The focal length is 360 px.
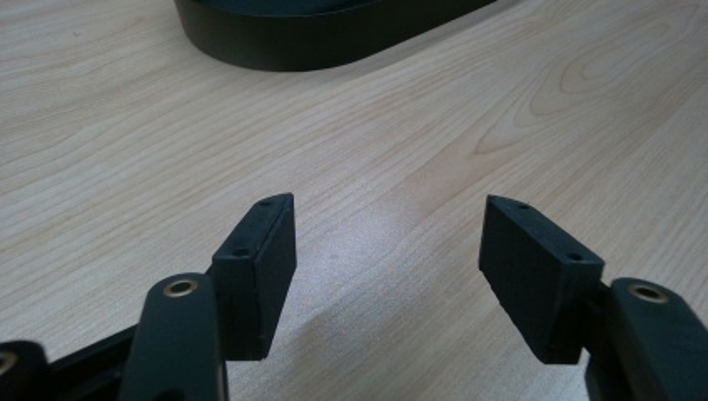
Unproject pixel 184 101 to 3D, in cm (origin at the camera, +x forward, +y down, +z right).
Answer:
(18.6, -5.1, -8.8)

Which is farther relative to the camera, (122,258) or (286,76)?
(286,76)

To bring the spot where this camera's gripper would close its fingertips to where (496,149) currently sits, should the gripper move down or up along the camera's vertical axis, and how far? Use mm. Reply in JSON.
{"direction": "up", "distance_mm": 31}

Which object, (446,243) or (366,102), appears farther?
(366,102)

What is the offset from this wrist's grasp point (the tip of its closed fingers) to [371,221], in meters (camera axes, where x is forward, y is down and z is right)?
(0.029, 0.001, -0.003)

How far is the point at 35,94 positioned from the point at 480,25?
26.2 centimetres

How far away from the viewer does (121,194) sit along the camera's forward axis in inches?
5.86

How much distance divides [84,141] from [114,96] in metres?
0.034

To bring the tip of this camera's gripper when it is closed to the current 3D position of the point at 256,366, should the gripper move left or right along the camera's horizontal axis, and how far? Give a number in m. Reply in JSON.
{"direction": "left", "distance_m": 0.039}

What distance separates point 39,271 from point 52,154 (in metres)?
0.062

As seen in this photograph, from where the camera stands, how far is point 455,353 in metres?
0.113

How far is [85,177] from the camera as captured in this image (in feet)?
0.506

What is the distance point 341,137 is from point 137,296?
0.104 meters

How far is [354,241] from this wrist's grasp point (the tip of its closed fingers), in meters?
0.027

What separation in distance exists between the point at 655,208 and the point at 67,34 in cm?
33.2

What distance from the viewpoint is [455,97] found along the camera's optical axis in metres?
0.192

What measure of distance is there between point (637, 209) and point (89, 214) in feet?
0.728

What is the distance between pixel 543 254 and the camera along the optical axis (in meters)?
0.072

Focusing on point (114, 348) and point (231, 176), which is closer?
point (114, 348)

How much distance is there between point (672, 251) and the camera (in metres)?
0.137

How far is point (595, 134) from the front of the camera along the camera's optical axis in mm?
176

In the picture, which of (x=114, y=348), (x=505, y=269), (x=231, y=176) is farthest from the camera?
(x=231, y=176)

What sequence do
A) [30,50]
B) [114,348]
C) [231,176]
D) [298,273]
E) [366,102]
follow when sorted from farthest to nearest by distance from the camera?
1. [30,50]
2. [366,102]
3. [231,176]
4. [298,273]
5. [114,348]

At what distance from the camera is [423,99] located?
190 millimetres

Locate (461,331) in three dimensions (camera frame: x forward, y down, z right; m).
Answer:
(0.117, 0.042, 0.035)

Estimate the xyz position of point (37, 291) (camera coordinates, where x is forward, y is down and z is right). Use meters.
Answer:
(0.123, 0.031, -0.108)

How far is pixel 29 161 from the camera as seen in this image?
159mm
